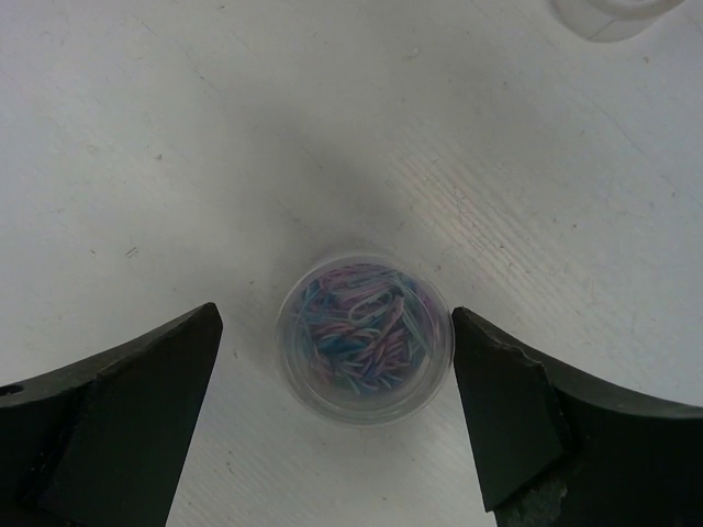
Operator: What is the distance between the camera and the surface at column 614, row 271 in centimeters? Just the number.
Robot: 17.9
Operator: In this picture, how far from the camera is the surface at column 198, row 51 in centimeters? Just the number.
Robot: 18.3
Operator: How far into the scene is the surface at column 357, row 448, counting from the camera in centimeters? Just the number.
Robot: 19.8
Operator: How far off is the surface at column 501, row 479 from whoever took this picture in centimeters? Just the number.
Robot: 10.2
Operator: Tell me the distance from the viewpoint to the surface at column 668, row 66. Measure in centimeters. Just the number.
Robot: 16.8
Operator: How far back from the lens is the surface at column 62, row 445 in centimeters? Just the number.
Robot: 7.1
